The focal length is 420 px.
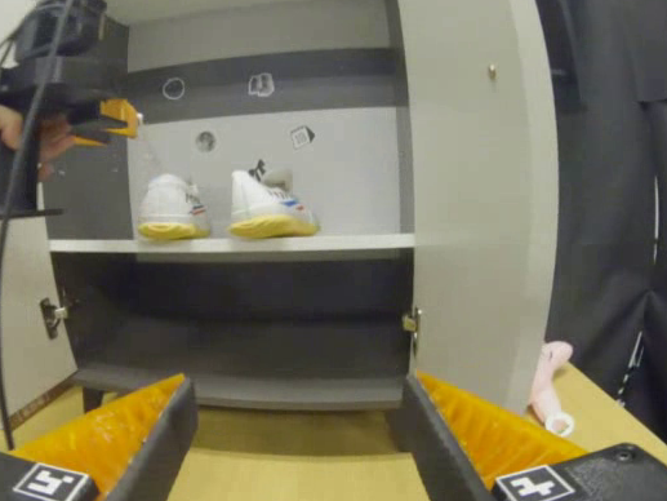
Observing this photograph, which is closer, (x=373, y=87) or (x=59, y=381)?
(x=59, y=381)

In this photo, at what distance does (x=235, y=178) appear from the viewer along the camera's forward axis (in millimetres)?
432

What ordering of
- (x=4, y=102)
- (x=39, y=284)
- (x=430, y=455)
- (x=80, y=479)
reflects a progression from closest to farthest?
(x=80, y=479) → (x=430, y=455) → (x=4, y=102) → (x=39, y=284)

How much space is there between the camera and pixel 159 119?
2.191 ft

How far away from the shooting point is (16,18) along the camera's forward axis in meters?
0.316

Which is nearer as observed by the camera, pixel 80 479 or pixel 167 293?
pixel 80 479

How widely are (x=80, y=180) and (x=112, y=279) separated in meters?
0.195

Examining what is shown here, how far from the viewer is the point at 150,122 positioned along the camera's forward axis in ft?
2.192

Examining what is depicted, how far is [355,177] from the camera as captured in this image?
0.679 metres

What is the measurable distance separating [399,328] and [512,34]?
542 mm

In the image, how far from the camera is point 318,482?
17.28 inches

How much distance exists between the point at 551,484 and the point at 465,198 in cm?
21.6

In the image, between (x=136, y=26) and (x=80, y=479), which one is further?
(x=136, y=26)

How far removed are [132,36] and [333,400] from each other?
0.784 metres

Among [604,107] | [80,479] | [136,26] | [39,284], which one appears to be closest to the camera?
[80,479]

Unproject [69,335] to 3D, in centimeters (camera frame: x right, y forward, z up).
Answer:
(-36.0, 47.5, -14.1)

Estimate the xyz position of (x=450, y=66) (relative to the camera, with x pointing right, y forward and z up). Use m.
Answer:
(0.085, 0.253, 0.142)

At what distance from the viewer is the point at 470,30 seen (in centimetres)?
20.4

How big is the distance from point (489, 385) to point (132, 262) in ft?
2.142

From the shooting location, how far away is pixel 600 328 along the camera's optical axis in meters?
0.964

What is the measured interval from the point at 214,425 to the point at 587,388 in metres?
0.658

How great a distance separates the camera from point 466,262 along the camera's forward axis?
0.262 metres

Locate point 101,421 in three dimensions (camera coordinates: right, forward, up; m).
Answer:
(-0.071, 0.105, -0.063)
